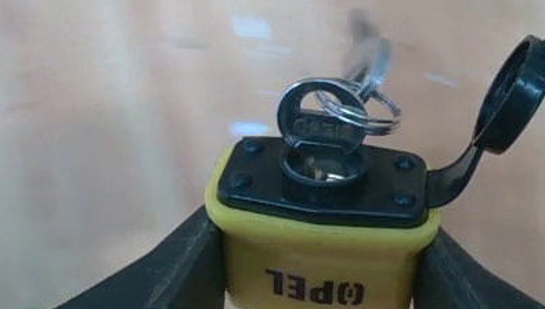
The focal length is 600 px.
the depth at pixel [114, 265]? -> about 308 mm
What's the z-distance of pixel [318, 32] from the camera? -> about 212 mm
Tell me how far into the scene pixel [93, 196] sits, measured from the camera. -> about 301 mm
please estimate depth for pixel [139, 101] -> about 268 mm
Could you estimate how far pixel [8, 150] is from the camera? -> about 327 mm
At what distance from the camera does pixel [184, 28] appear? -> about 243 mm
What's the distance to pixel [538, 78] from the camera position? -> about 96 mm
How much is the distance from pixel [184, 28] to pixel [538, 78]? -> about 171 mm
